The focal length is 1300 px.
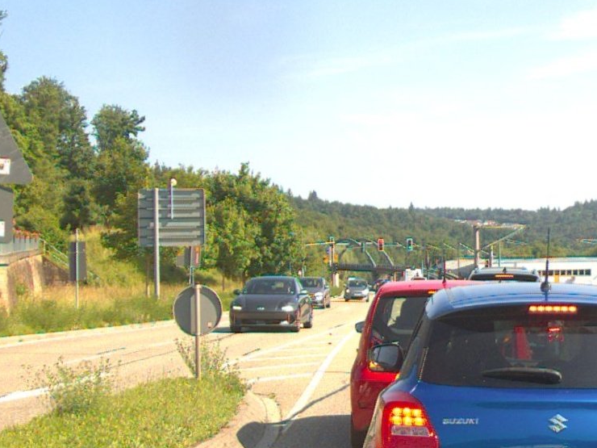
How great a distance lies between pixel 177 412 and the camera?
1238 centimetres

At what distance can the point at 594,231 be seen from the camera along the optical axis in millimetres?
19428

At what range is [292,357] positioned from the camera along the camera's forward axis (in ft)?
79.9

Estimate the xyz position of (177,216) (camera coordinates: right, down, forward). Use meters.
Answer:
(-5.56, -0.31, 61.49)

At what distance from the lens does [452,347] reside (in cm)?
557

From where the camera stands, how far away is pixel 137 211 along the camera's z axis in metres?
66.8

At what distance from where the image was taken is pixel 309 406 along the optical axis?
15.3 m

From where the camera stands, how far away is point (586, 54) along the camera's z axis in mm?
19353

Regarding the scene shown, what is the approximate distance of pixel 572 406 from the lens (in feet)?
17.7

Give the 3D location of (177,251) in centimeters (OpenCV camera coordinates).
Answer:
(-603, 133, 6686)

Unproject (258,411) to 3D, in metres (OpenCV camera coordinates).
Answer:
(-0.42, 1.91, 14.05)

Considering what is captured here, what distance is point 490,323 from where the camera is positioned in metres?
5.68
